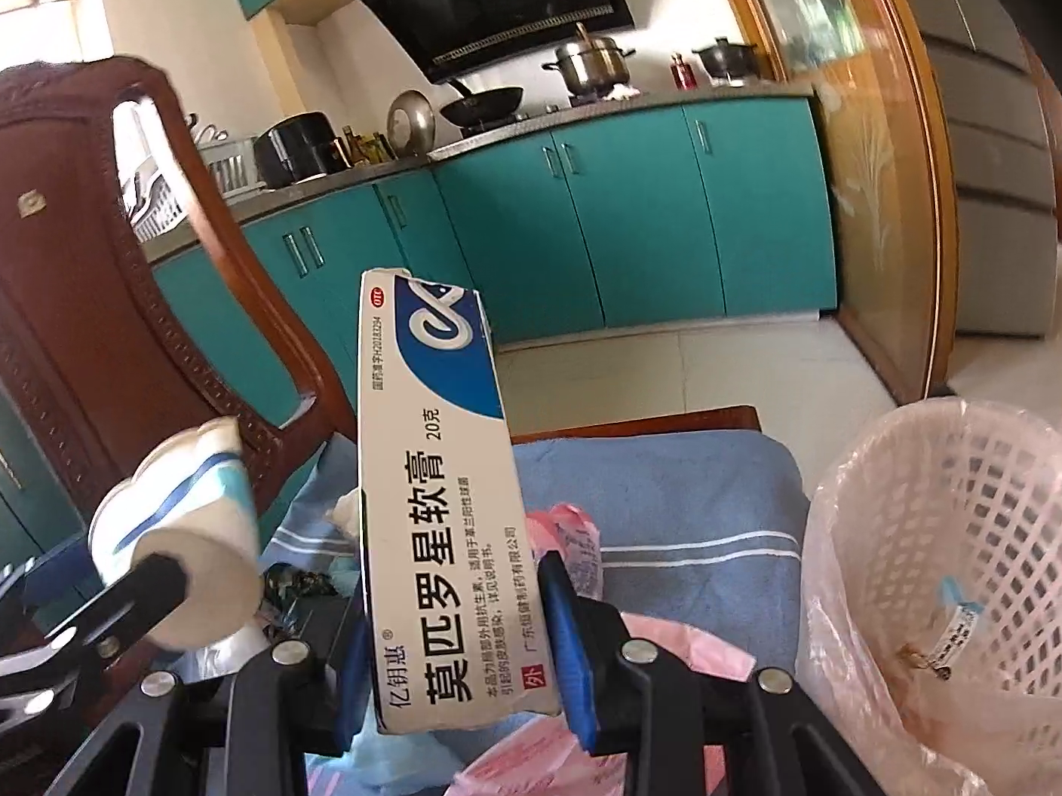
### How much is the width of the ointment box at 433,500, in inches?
About 1.6 inches.

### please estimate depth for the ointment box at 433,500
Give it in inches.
Estimated at 4.3 inches.

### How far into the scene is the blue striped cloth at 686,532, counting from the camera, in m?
Maybe 0.269 metres.

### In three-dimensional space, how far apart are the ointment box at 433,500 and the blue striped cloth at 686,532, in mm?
Close to 220 millimetres.

